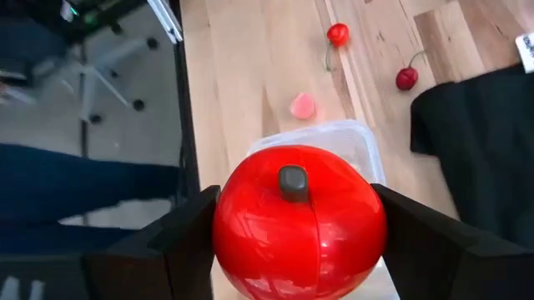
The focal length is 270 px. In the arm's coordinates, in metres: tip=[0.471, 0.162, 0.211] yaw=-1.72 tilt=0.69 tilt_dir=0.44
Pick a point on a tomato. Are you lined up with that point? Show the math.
Tomato: at (299, 221)
Spot straight below the gripper: (298, 196)
Offset right in the picture ≈ 0.011 m
Offset up in the picture ≈ -0.007 m
Picture right, in the arm's axes = (cos(yaw), sin(yaw)) = (cos(-1.72), sin(-1.72)) = (-0.149, -0.989)
Picture up, in the arm's axes = (-sin(yaw), cos(yaw)) = (0.989, -0.149)
Move = offset right × picture right + offset up × picture up = 0.011 × (-0.149, -0.989) + (-0.007) × (0.989, -0.149) = (-0.009, -0.010) m
Target = tip + move = (0.471, 0.162) + (-0.009, -0.010) = (0.462, 0.152) m
Distance to move = √((-0.009)² + (-0.010)²) = 0.013 m
Lined up (within 0.02 m)? 0.013 < 0.02, so yes
